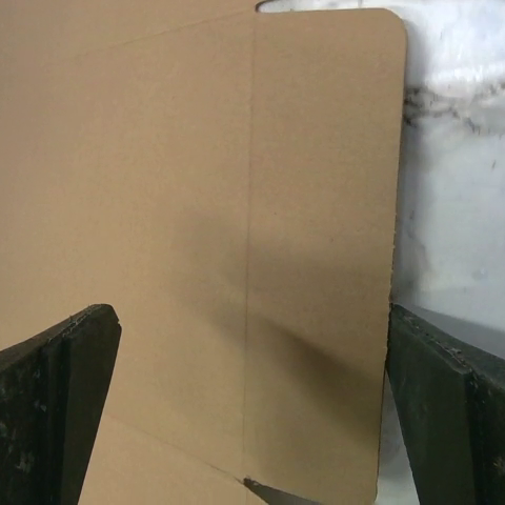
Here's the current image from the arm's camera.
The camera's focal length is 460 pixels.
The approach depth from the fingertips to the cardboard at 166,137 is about 8.1cm.
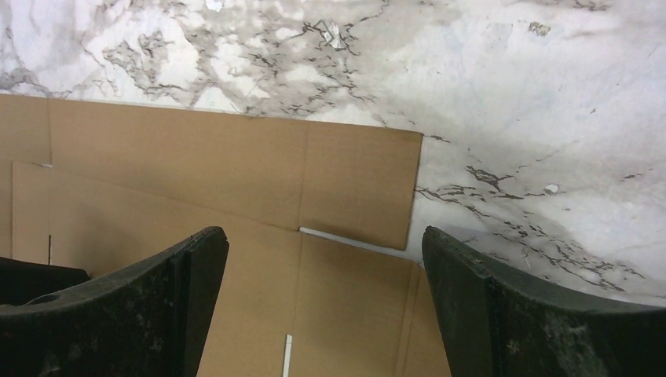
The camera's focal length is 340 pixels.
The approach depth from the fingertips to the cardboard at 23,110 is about 17.5cm.
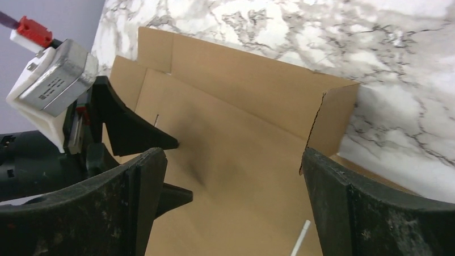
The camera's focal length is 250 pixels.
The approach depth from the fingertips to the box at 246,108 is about 9.7cm.
